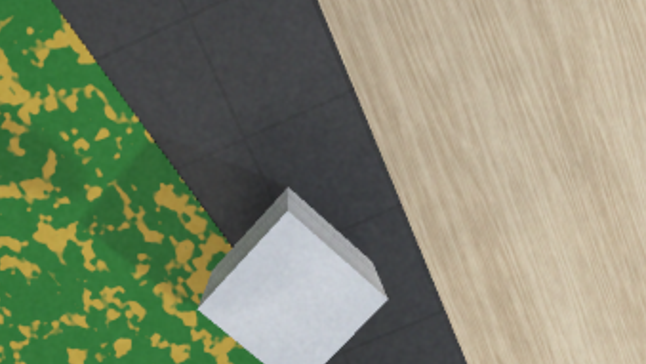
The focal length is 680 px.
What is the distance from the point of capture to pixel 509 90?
0.941 metres

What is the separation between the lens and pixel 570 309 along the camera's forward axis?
0.997 meters

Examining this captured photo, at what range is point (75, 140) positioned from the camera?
0.748 ft

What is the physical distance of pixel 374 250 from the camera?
9.46 inches

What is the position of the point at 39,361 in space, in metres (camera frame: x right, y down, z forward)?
(-0.104, 0.065, 0.240)

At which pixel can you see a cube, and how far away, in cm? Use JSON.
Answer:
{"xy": [292, 290], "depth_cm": 19.8}

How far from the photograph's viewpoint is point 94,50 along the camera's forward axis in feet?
0.738

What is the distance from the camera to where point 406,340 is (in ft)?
0.809

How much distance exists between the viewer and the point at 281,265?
7.75 inches

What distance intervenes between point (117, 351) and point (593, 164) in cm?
85.7

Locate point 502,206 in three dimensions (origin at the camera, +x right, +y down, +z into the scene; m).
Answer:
(0.254, 0.037, 0.967)

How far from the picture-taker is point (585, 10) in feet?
3.047
